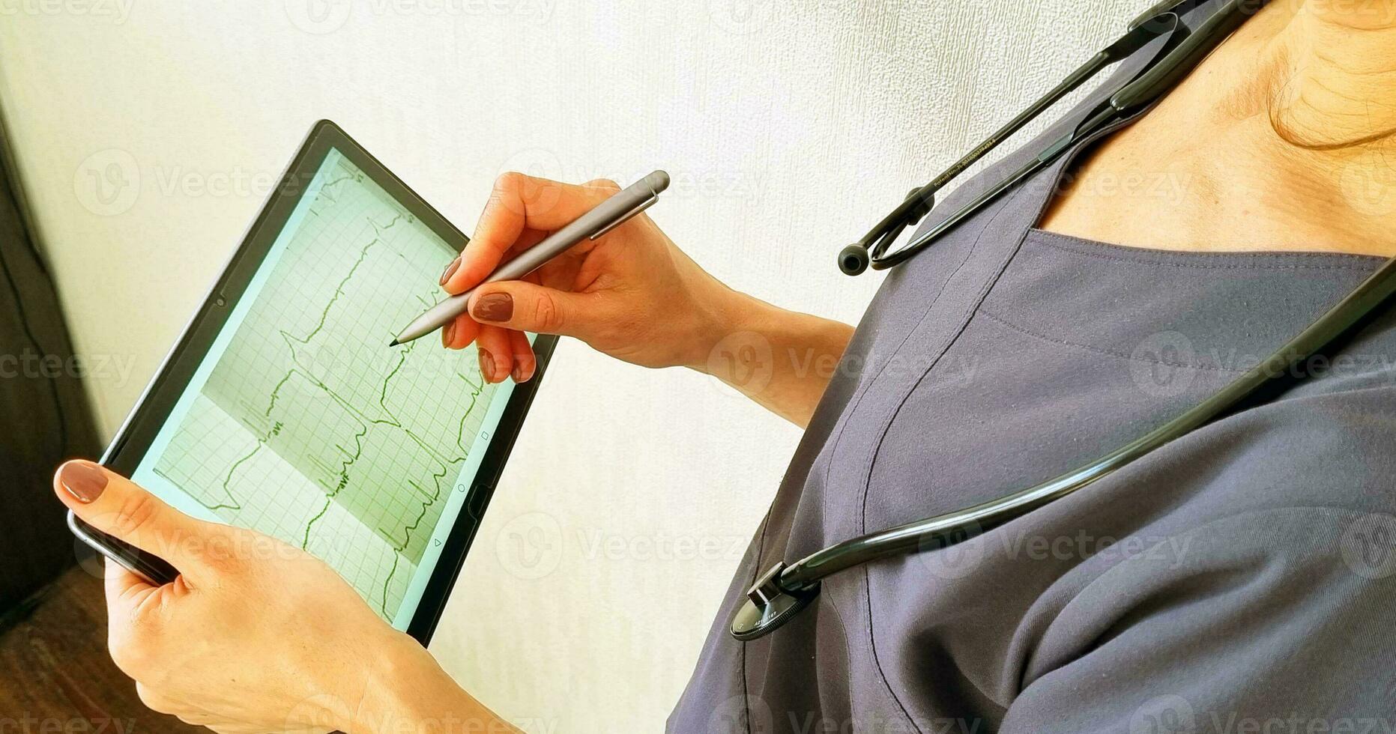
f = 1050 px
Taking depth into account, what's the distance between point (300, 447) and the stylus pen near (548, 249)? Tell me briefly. As the crow flies, point (300, 447) to the stylus pen near (548, 249) is 0.139 metres.
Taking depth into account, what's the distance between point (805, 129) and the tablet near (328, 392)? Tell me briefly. As the crow flies, point (805, 129) to the tablet near (328, 392) is 0.326 metres.
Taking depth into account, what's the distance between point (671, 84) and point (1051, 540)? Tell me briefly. As the crow flies, point (671, 84) to point (1051, 540) is 0.432 metres.
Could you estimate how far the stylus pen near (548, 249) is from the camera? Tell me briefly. The z-distance from the camera to the stylus pen near (548, 249) is 0.480 metres.
